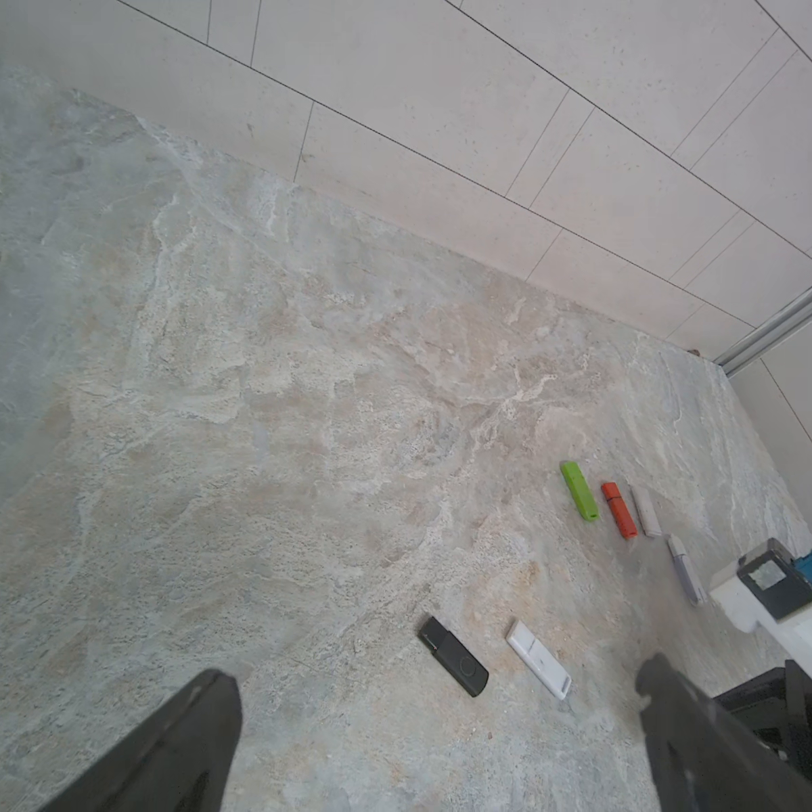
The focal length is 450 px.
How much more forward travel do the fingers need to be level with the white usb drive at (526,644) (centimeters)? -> For the fingertips to be even with the white usb drive at (526,644), the arm must advance 15.8 cm.
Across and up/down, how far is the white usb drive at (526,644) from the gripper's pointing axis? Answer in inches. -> The alignment correction needed for the white usb drive at (526,644) in gripper coordinates is 2.3 in right and 7.3 in down.
